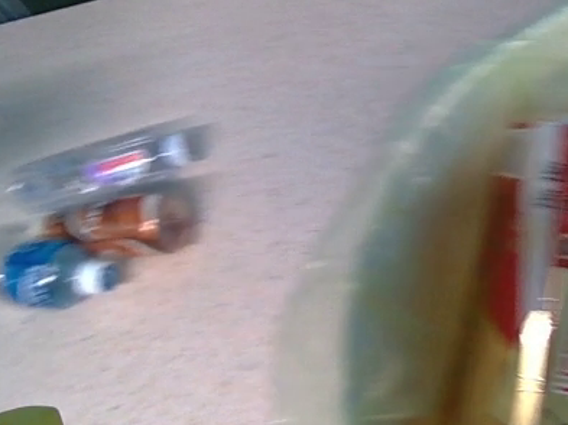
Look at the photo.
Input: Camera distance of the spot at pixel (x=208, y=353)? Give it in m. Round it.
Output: Roughly 0.50 meters
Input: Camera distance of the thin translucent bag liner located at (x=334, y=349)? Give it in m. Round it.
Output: Roughly 0.16 meters
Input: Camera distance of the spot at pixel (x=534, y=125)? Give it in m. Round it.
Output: Roughly 0.19 meters
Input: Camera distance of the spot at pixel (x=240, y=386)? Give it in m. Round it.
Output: Roughly 0.47 meters
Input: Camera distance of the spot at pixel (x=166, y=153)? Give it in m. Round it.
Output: Roughly 0.55 meters
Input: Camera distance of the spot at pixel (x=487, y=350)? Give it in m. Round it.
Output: Roughly 0.20 meters
